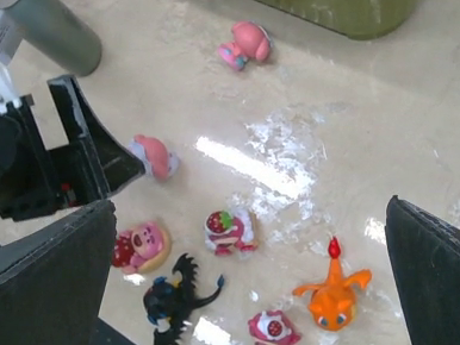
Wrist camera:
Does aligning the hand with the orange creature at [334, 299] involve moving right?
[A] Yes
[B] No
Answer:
A
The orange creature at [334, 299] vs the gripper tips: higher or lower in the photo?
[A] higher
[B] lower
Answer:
B
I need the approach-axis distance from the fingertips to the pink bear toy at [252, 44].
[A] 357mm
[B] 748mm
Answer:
A
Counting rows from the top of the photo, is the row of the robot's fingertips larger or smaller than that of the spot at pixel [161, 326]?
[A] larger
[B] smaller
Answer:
B
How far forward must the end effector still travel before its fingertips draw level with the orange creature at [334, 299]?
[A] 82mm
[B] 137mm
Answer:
A
